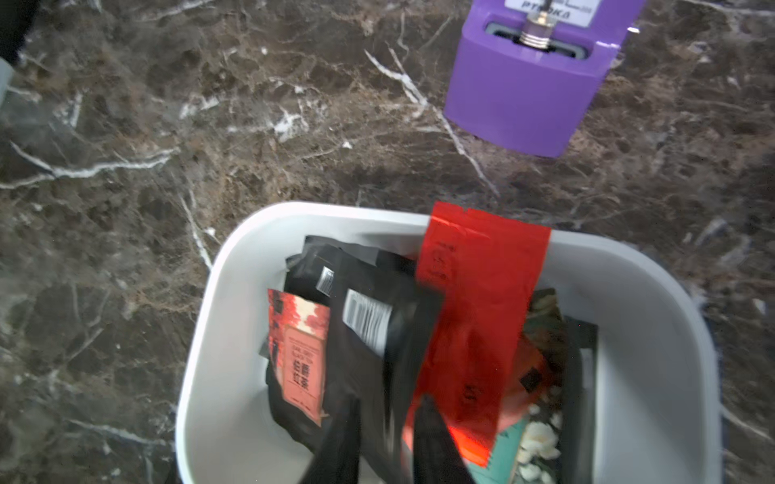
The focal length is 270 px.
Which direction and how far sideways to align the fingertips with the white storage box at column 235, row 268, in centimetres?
left by 9.1 centimetres
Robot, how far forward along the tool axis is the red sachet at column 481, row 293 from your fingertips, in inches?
1.6 inches
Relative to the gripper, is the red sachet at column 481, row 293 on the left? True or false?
false
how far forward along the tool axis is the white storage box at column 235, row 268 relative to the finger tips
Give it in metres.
0.080 metres
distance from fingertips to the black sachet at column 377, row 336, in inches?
1.3 inches
